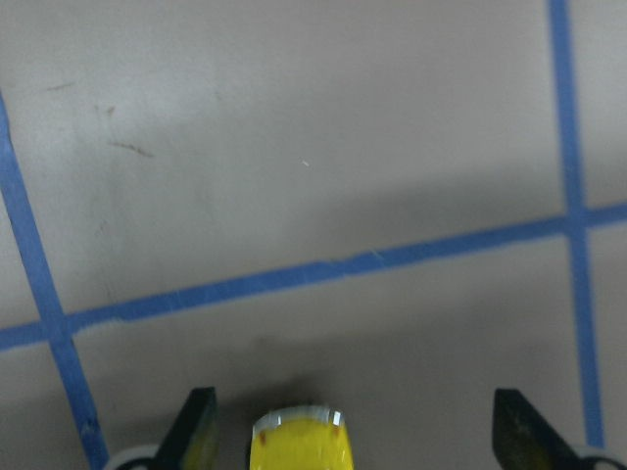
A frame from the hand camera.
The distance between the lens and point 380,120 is 209 millimeters.
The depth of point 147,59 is 198 millimeters.
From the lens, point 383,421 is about 228 millimeters away.
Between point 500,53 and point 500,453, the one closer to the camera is point 500,453.
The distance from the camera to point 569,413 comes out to 238 millimeters.
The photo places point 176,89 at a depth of 201 millimeters.
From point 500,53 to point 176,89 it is 148 millimeters.
